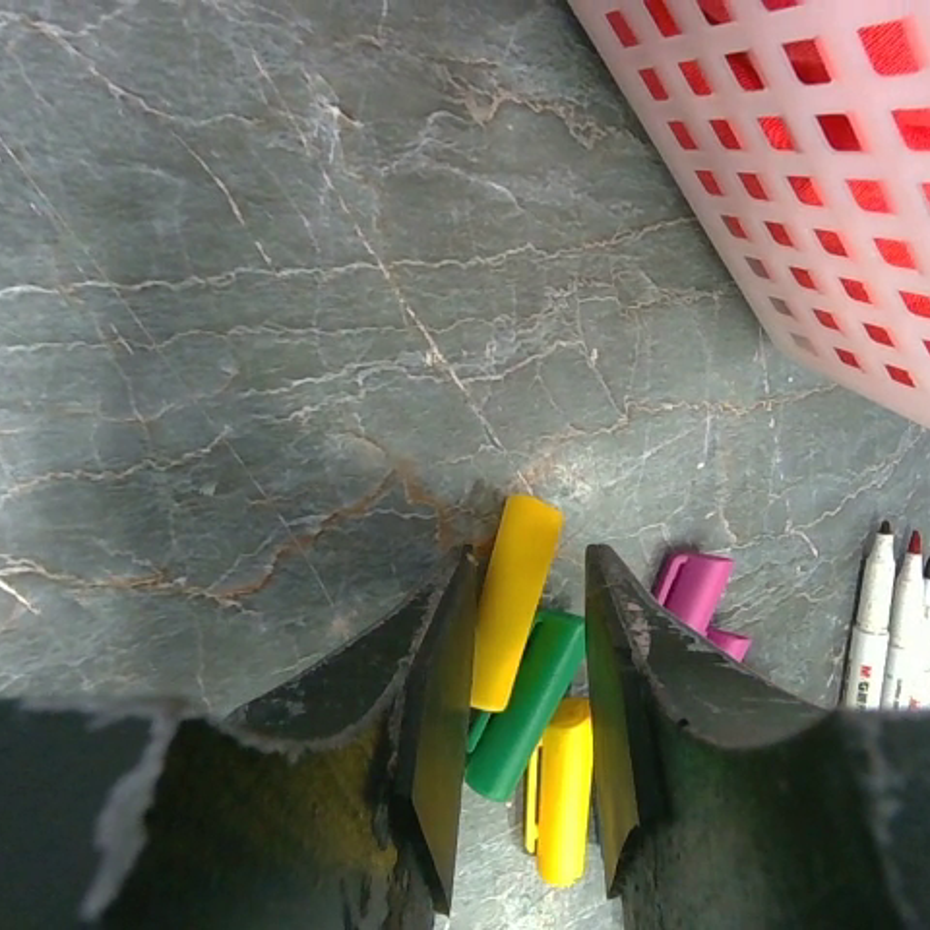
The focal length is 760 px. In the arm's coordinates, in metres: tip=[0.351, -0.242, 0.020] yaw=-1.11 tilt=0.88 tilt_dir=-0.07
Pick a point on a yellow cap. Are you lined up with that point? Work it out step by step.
Yellow cap: at (516, 601)
Where the gripper would land if lowered vertically: (526, 561)
Gap right in the picture ≈ -0.004 m
Gap up in the picture ≈ -0.007 m
Picture right, in the arm's axes = (cos(yaw), sin(yaw)) = (cos(-1.11), sin(-1.11)) = (0.445, -0.896)
Picture up, in the arm's axes = (-sin(yaw), cos(yaw)) = (0.896, 0.445)
Move = gap right × picture right + gap up × picture up = -0.004 × (0.445, -0.896) + (-0.007) × (0.896, 0.445) = (-0.008, 0.000) m
New position = tip + move = (0.351, -0.242) + (-0.008, 0.000) = (0.343, -0.242) m
Length of the move = √((-0.008)² + 0.000²) = 0.008 m
Lined up (within 0.02 m)? 0.008 < 0.02, so yes
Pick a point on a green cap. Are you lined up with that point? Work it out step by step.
Green cap: at (527, 710)
Where the gripper would land if lowered vertically: (526, 561)
Gap right in the picture ≈ 0.000 m
Gap up in the picture ≈ -0.031 m
Picture right, in the arm's axes = (cos(yaw), sin(yaw)) = (cos(-1.11), sin(-1.11)) = (0.445, -0.896)
Picture up, in the arm's axes = (-sin(yaw), cos(yaw)) = (0.896, 0.445)
Move = gap right × picture right + gap up × picture up = 0.000 × (0.445, -0.896) + (-0.031) × (0.896, 0.445) = (-0.028, -0.014) m
New position = tip + move = (0.351, -0.242) + (-0.028, -0.014) = (0.323, -0.256) m
Length of the move = √((-0.028)² + (-0.014)²) = 0.031 m
Lined up (within 0.02 m)? 0.031 ≥ 0.02, so no
